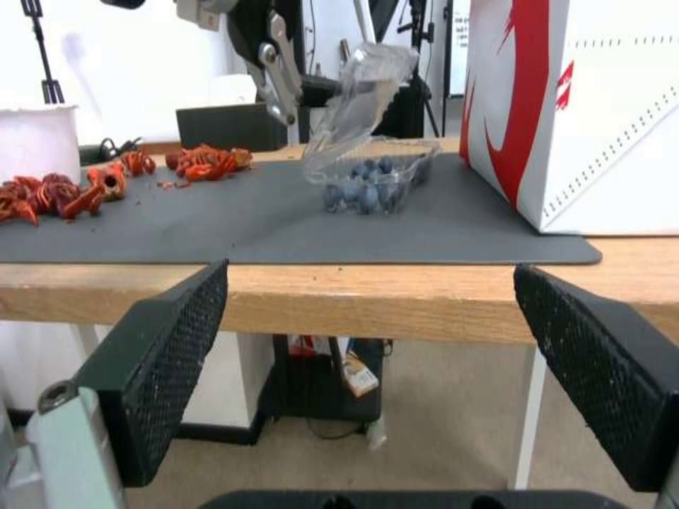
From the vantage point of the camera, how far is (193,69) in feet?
2.65

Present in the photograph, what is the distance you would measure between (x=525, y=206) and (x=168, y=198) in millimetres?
391

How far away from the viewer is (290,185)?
1.427 feet

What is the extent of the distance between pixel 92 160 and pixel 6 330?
776mm

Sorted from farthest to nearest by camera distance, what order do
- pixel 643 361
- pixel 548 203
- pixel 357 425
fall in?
1. pixel 357 425
2. pixel 548 203
3. pixel 643 361

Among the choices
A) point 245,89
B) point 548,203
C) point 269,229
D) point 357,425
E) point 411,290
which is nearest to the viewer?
point 411,290

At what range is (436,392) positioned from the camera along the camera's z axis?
1304mm

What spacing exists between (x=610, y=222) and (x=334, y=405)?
41.51 inches

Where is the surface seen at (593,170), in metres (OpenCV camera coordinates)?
(0.168, -0.044, 0.227)

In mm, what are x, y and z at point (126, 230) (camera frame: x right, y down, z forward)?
(-205, -19, 323)

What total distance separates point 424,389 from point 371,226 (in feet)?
3.74

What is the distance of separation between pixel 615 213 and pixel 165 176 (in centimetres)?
56.5

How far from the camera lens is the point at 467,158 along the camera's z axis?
0.45 meters

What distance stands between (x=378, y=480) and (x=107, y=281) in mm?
962

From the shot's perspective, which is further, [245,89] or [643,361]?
[245,89]

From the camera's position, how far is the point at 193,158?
51.4cm

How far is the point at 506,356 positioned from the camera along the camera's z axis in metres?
1.45

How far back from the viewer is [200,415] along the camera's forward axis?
1164mm

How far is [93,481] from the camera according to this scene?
0.06 metres

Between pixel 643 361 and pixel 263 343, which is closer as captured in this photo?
pixel 643 361

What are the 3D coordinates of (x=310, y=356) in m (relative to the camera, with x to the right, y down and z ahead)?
(-0.124, 0.303, 1.388)

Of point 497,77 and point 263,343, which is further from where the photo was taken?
point 263,343

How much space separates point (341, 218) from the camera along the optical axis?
1.017 ft
